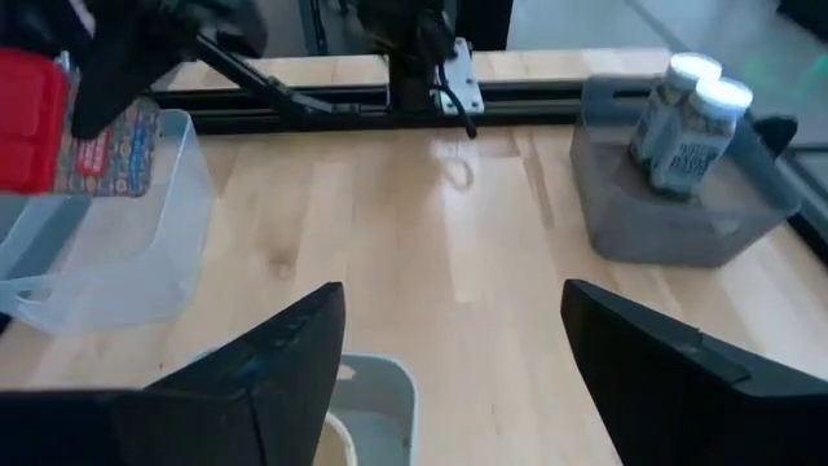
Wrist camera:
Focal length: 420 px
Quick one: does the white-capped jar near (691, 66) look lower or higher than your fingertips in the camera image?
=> In the camera image, the white-capped jar near (691, 66) appears higher than the fingertips.
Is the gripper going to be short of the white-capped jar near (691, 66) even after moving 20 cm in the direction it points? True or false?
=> true
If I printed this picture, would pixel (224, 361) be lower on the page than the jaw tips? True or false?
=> True.
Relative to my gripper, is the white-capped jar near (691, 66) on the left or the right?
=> From what I can see, right.
